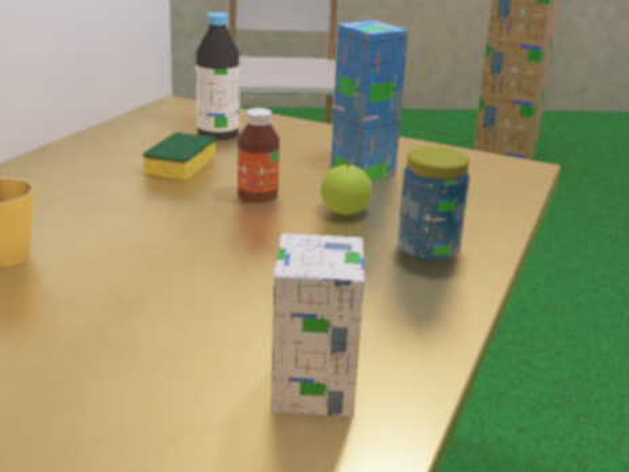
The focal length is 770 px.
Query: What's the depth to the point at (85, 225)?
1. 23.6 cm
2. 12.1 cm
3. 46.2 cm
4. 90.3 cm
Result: 4. 90.3 cm
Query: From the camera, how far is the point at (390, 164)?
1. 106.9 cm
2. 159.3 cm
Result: 1. 106.9 cm
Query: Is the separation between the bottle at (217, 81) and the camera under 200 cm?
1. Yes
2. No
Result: 1. Yes
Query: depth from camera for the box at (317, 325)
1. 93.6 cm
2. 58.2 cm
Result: 2. 58.2 cm
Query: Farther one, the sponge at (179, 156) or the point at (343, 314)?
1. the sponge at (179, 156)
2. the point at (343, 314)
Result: 1. the sponge at (179, 156)
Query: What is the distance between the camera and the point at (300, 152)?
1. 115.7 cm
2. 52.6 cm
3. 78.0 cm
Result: 1. 115.7 cm
